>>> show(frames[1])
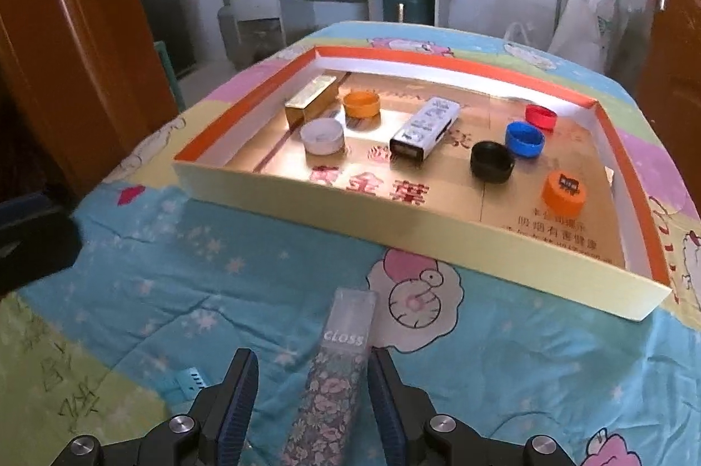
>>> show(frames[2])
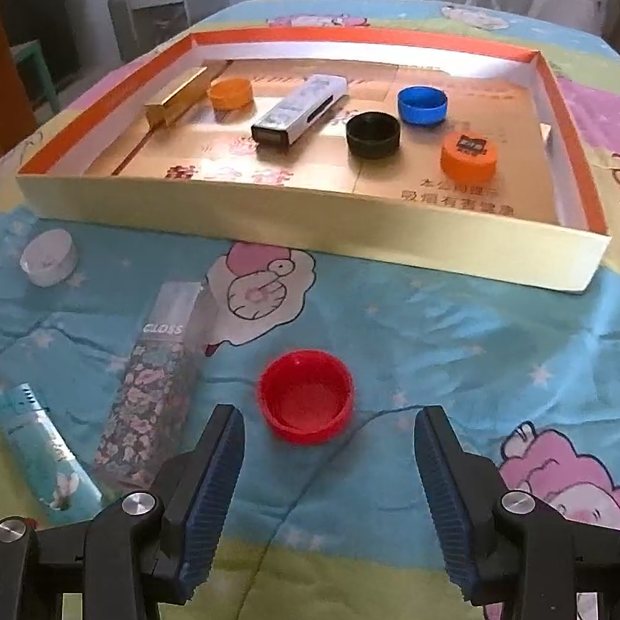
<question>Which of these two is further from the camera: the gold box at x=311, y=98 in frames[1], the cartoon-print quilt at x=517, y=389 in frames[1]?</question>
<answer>the gold box</answer>
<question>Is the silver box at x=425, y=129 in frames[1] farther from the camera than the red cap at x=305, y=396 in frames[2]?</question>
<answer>yes</answer>
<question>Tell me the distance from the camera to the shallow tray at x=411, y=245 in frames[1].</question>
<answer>about 167 mm</answer>
